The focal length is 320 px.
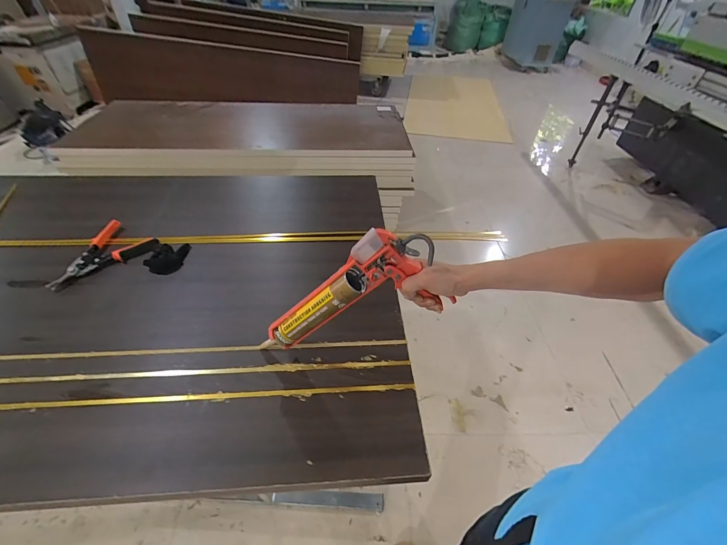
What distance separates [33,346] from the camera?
2.136 ft

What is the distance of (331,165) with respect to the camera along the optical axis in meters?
2.03

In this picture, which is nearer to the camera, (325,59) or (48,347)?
(48,347)

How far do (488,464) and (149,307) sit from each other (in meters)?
1.34

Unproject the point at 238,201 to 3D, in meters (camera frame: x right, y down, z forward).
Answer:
(-0.413, -0.234, 1.060)

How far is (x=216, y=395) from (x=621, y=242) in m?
0.69

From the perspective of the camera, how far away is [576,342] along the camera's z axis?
5.584ft

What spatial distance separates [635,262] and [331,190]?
85.1 cm

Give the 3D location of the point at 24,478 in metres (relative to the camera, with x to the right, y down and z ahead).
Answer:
(-0.520, 0.317, 0.492)

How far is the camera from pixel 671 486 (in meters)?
0.22

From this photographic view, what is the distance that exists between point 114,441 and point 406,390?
0.50m

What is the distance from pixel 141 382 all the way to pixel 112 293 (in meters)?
0.27

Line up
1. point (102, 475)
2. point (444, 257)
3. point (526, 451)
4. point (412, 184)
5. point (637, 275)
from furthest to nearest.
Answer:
point (444, 257) → point (412, 184) → point (526, 451) → point (102, 475) → point (637, 275)

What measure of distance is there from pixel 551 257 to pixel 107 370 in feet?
2.65

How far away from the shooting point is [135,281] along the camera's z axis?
2.574ft

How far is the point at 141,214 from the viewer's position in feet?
3.21

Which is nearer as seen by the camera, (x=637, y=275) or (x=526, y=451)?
(x=637, y=275)

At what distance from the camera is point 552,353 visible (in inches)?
66.53

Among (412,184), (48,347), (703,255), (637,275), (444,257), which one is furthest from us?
(444,257)

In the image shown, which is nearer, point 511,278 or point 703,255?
point 703,255

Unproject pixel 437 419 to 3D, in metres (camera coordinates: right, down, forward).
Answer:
(0.324, 0.641, 1.395)

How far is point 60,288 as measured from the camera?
0.76 meters

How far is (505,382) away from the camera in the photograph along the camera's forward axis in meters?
1.56
